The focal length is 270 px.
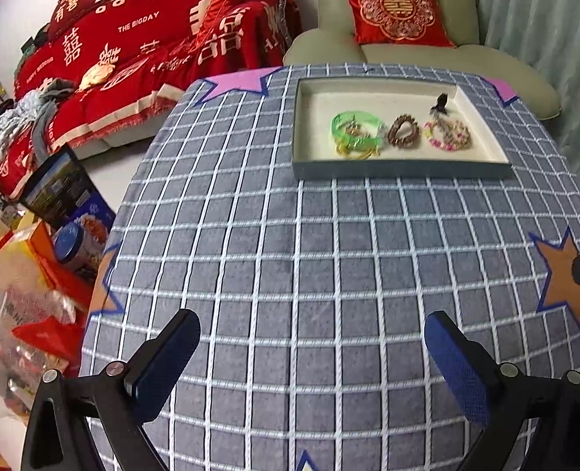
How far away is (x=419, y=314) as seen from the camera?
221 millimetres

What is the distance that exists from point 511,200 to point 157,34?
174.5cm

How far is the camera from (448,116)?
35.6 cm

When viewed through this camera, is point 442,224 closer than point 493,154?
Yes

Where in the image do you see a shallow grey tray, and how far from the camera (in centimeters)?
(396, 169), 28.8 centimeters

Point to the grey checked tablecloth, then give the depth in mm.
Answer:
(308, 249), 273 mm

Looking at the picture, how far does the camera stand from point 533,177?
0.277 meters

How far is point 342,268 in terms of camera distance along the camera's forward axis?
25.7cm

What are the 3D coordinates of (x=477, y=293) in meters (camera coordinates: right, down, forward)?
(0.186, 0.060, 0.218)

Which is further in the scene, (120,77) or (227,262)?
(120,77)

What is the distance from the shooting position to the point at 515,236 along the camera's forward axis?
0.239 metres

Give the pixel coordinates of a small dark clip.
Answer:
(440, 101)

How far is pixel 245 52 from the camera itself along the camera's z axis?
77.6 cm

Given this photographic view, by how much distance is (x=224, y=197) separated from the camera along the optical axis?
0.328 meters

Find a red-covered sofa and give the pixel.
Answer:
[134,49]

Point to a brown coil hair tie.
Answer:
[403, 132]

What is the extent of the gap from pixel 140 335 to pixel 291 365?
0.167m

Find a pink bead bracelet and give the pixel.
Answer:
(447, 135)

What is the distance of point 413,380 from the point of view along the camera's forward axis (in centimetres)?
19.2

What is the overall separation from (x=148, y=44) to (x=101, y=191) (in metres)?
0.891

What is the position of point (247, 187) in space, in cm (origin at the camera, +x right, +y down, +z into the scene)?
(-5.3, -5.9, 32.8)

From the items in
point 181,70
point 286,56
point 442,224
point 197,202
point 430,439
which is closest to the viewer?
point 430,439

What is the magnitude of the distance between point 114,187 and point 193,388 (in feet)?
4.181
